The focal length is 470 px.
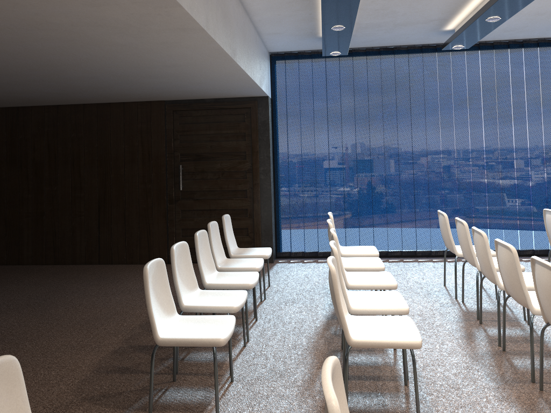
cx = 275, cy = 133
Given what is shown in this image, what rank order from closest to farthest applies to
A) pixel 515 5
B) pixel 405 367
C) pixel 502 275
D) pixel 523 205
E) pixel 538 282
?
pixel 538 282
pixel 405 367
pixel 502 275
pixel 515 5
pixel 523 205

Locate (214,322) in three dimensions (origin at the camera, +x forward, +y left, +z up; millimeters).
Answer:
(3171, 407, -1273)

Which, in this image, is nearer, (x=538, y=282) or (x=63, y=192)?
(x=538, y=282)

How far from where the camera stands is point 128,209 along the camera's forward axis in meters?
7.13

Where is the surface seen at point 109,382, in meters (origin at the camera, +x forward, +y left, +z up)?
(3.35, 1.18, -1.77)

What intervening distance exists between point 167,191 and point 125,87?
195 centimetres

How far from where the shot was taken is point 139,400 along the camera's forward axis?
3.08 meters

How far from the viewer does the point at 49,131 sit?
732 centimetres

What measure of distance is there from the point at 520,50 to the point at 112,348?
6.50 m

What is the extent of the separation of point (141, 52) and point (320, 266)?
4078mm

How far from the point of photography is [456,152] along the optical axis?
22.6 ft

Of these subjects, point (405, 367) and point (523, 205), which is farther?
point (523, 205)

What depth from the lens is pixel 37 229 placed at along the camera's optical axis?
727 cm

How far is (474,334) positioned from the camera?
4020mm

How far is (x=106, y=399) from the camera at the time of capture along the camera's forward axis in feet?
10.2

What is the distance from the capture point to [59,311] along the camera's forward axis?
4.98 m

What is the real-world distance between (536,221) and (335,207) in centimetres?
286

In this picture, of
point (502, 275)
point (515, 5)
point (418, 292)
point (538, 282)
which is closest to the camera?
point (538, 282)

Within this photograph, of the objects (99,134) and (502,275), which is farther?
(99,134)

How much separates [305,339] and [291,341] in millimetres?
127

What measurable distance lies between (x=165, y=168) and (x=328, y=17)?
3.69 metres

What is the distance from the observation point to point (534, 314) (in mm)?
3221

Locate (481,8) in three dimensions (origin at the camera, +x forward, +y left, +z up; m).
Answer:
(4.74, -2.07, 1.26)
